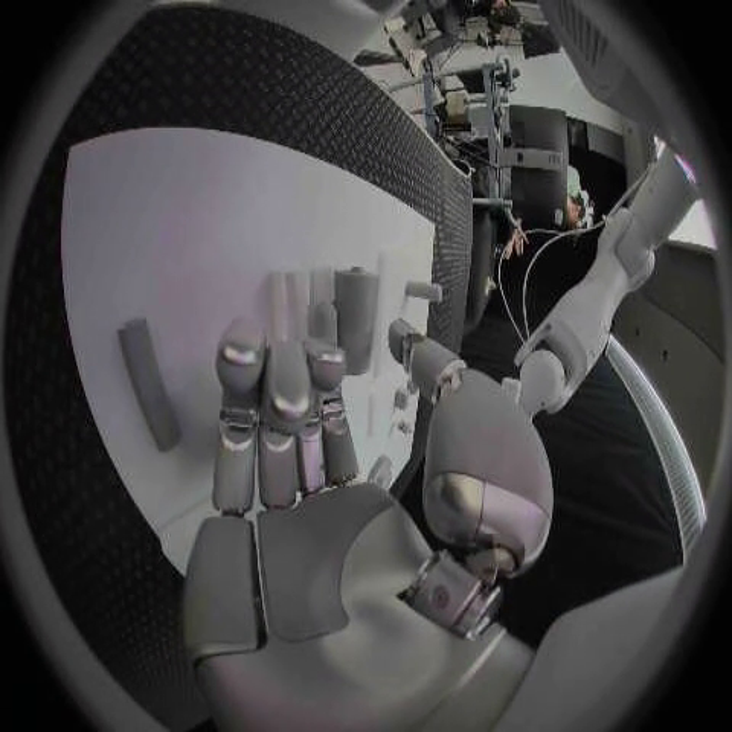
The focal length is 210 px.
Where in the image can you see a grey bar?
(150, 380)

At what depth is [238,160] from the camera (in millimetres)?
80

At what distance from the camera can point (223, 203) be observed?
0.082m

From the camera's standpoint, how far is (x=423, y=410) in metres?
0.434

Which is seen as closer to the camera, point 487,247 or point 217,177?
point 217,177

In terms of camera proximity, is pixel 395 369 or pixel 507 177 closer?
pixel 395 369

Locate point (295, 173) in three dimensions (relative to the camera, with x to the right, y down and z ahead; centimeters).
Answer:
(-4.4, -10.3, 10.9)

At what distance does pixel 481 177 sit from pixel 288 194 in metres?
1.842

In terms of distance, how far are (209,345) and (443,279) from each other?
400mm

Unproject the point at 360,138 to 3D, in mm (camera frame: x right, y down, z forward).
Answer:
(-1, -167, 143)

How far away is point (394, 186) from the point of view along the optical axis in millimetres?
198

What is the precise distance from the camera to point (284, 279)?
121mm

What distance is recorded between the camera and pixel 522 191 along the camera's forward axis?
0.757 metres

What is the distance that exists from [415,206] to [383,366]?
0.182 m

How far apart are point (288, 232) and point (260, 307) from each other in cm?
4.4

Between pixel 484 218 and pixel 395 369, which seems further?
pixel 484 218

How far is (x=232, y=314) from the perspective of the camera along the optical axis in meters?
0.102

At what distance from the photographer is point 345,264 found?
163mm
